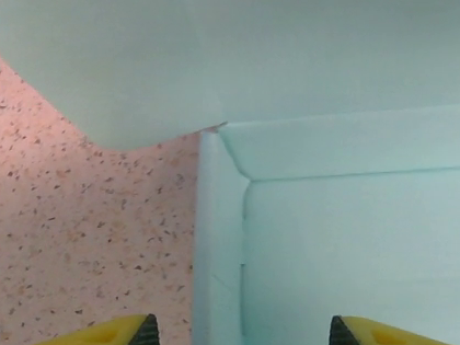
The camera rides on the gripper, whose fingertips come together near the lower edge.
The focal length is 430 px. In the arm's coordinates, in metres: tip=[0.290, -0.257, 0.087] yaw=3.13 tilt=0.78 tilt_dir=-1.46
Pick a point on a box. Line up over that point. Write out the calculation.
Box: pixel (392, 69)
Going straight down, the gripper lands at: (267, 328)
Gap right in the image: about 0.039 m
Gap up in the image: about 0.066 m
Image right, in the arm's axes = (cos(yaw), sin(yaw)) = (cos(3.13), sin(3.13)) = (-1.000, 0.012)
Image up, in the arm's axes = (-sin(yaw), cos(yaw)) = (-0.012, -1.000)
Move = gap right * image right + gap up * image up = 0.039 * (-1.000, 0.012) + 0.066 * (-0.012, -1.000) = (-0.040, -0.066) m
New position = tip + move = (0.290, -0.257) + (-0.040, -0.066) = (0.250, -0.323) m
Distance to move = sqrt((-0.040)^2 + (-0.066)^2) = 0.077 m
Lined up to begin with (within 0.02 m)? 0.077 >= 0.02, so no
